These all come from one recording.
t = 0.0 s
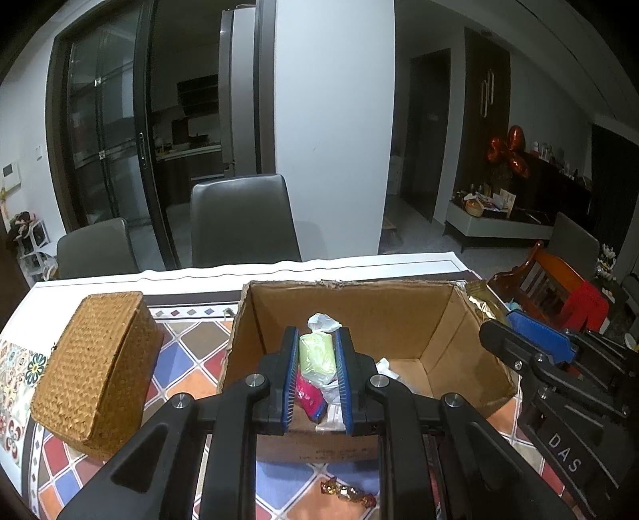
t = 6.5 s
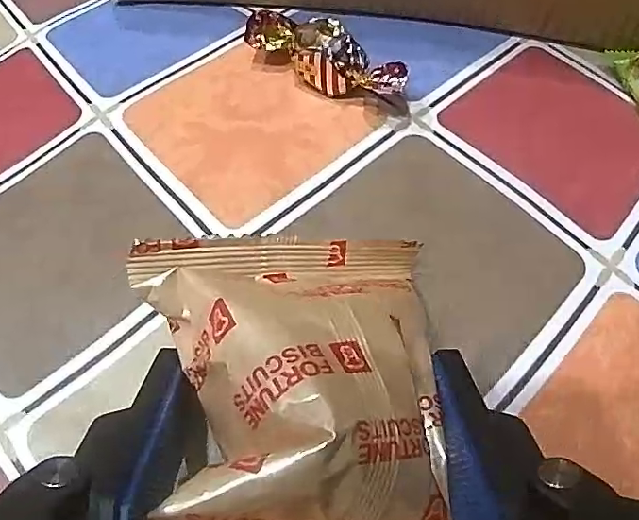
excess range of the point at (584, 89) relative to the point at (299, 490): 0.110 m
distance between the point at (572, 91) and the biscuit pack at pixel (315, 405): 0.161 m
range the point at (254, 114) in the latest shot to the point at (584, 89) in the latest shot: 0.119 m
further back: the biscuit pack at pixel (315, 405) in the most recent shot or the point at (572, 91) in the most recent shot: The point at (572, 91) in the most recent shot
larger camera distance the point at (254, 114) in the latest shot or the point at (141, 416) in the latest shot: The point at (254, 114) in the latest shot
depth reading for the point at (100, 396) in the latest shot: 0.130 m
